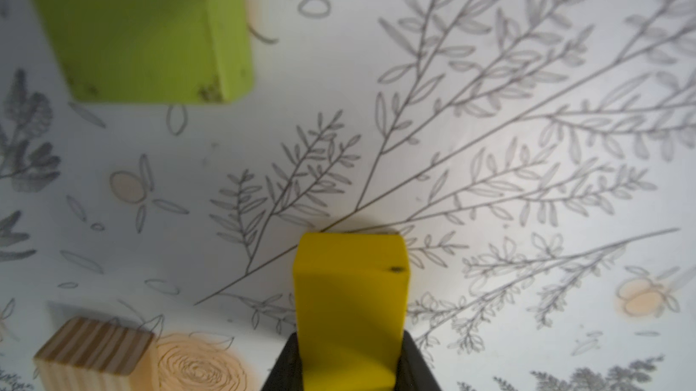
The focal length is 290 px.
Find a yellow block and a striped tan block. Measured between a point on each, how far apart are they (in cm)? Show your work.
Yellow block: pixel (350, 270), depth ≈ 6.7 cm
Striped tan block: pixel (97, 360), depth ≈ 9.2 cm
Offset across the image ≈ 8.7 cm
Depth offset = 9.2 − 6.7 = 2.5 cm
Total distance = √(offset across the image² + depth offset²) = √(8.7² + 2.5²) = 9.1 cm
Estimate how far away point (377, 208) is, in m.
0.074
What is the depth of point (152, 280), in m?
0.091
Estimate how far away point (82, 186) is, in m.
0.077
